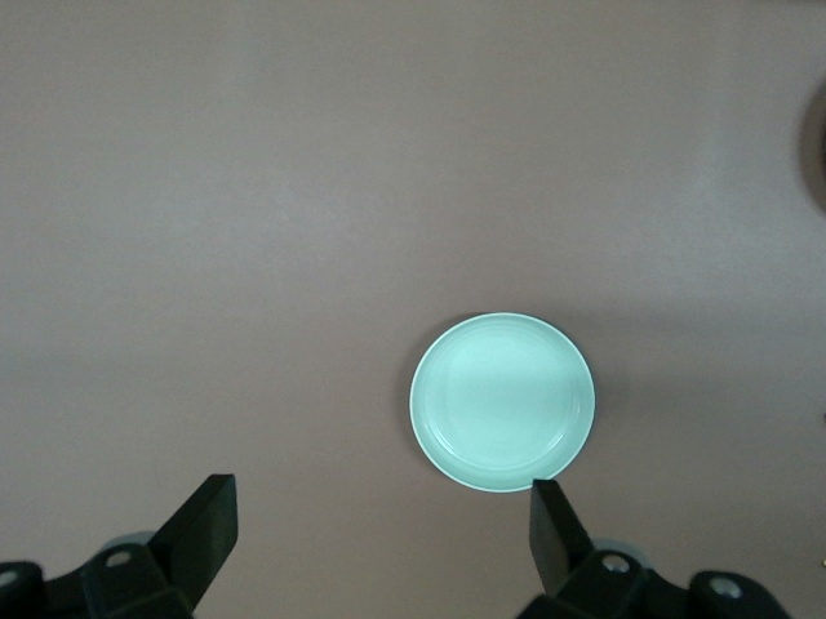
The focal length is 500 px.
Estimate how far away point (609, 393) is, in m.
0.563
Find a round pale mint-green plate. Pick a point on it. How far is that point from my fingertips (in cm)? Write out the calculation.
Where the fingertips would meet: pixel (385, 504), depth: about 16.4 cm
Round pale mint-green plate: pixel (503, 400), depth: about 56.1 cm
Forward = object depth - fingertip depth = 56.1 - 16.4 = 39.7 cm
Right of the fingertips: about 10.8 cm
Down from the fingertips: about 3.3 cm
Total distance = sqrt(forward^2 + right^2 + down^2) = sqrt(39.7^2 + 10.8^2 + 3.3^2) = 41.3 cm
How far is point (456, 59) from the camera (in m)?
0.529
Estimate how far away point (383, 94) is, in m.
0.533
